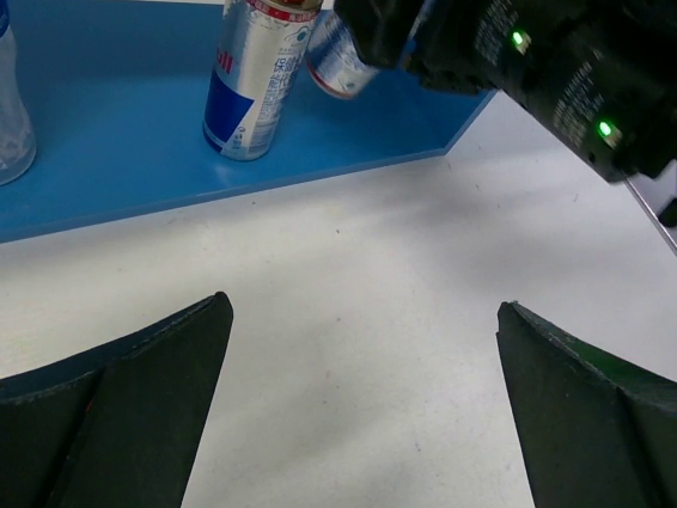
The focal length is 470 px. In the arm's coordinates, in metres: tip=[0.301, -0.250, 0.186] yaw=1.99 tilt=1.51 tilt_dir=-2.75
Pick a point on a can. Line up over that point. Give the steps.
Can: pixel (272, 6)
Going straight down, the gripper lands at: (245, 433)
Gap right in the image ≈ -0.053 m, ignoring height (the point only appears right of the landing spot because of the viewpoint)
Gap up in the image ≈ 0.181 m
Image right, in the arm's axes = (cos(yaw), sin(yaw)) = (cos(1.99), sin(1.99)) = (-0.407, 0.913)
Image up, in the arm's axes = (-sin(yaw), cos(yaw)) = (-0.913, -0.407)
Move = gap right * image right + gap up * image up = -0.053 * (-0.407, 0.913) + 0.181 * (-0.913, -0.407) = (-0.144, -0.122) m
Target = tip + move = (0.301, -0.250) + (-0.144, -0.122) = (0.157, -0.372) m
Distance to move = sqrt((-0.144)^2 + (-0.122)^2) = 0.189 m
Lined up to begin with (within 0.02 m)? 0.189 >= 0.02, so no
